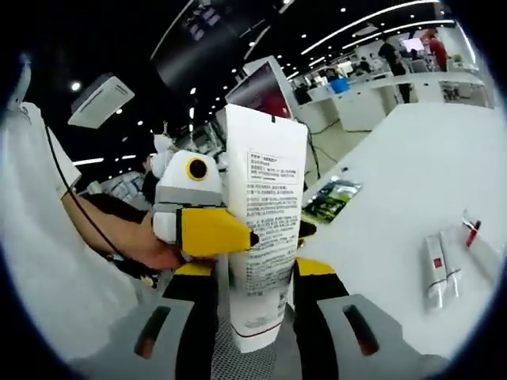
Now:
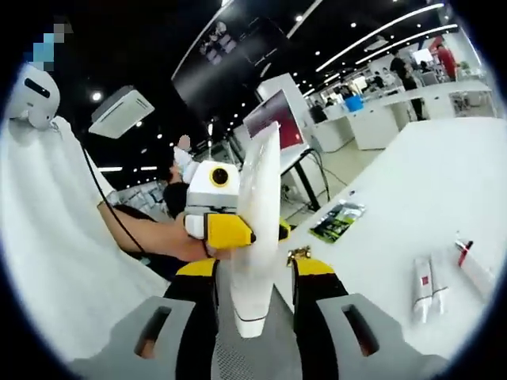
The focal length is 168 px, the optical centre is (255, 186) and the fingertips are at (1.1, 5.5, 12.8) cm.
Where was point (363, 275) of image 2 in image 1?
[367, 259]
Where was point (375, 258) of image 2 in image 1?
[379, 239]
